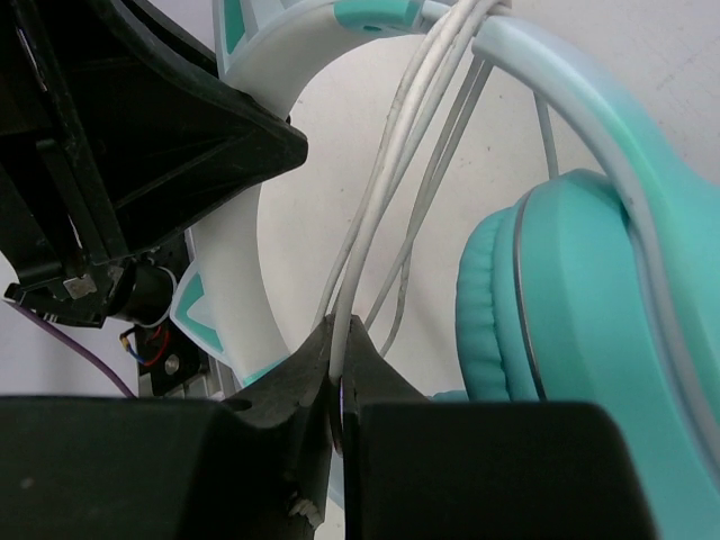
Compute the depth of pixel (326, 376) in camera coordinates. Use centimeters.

9.3 cm

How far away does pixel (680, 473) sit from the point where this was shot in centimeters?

7.5 cm

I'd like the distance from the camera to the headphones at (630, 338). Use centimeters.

7.8 cm

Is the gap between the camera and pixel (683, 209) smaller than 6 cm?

no

